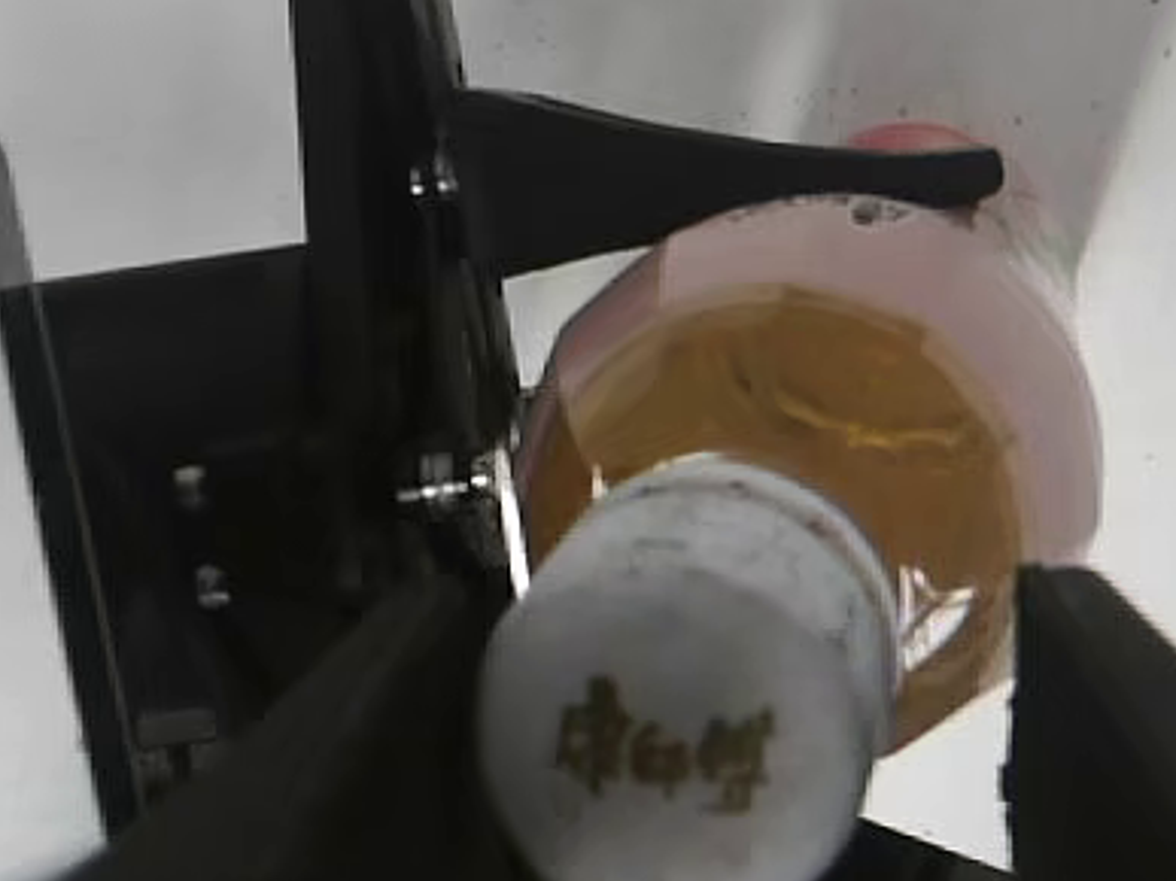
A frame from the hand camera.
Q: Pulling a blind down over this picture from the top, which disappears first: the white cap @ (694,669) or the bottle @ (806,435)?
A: the bottle
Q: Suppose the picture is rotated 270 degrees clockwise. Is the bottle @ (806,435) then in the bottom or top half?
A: top
